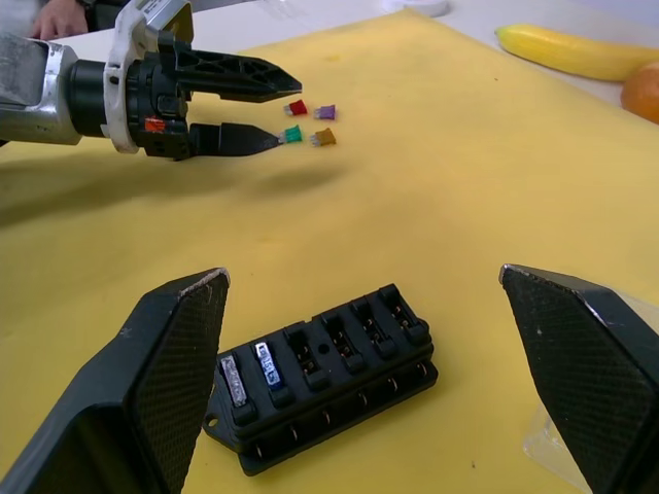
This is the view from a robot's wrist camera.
1. In terms of distance from the camera, does the surface at (600, 416) exceed the surface at (400, 338)? Answer yes or no.
No
2. What's the distance between the surface at (232, 362) and the fuse box at pixel (321, 366) in inches? Reply in plain English.
Roughly 1.4 inches.
3. the depth at the fuse box at pixel (321, 366) in inches? Reply in plain English.
6.6 inches.
4. Which is further into the scene, the surface at (259, 391) or the surface at (219, 188)? Reply in plain English.
The surface at (219, 188) is further away.
